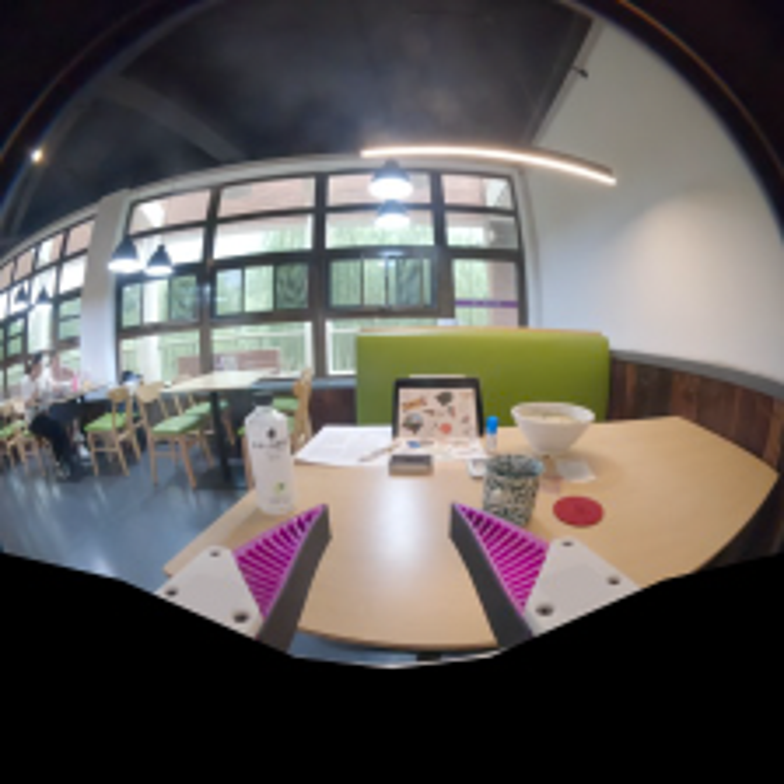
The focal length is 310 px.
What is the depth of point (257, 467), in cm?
44.1
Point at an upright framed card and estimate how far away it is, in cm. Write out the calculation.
Location: (439, 414)
Edge pixels: (393, 409), (481, 409)
Apparent size = 481 - 393 = 88 px
True size ≈ 24.7 cm
Depth = focal length * true size / apparent size = 310 * 24.7 / 88 = 87.0 cm
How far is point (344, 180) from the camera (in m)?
2.848
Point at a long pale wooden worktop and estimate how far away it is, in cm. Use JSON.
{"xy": [386, 579], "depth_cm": 31.0}
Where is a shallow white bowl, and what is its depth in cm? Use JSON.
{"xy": [551, 428], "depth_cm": 57.6}
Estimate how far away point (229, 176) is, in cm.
241.9
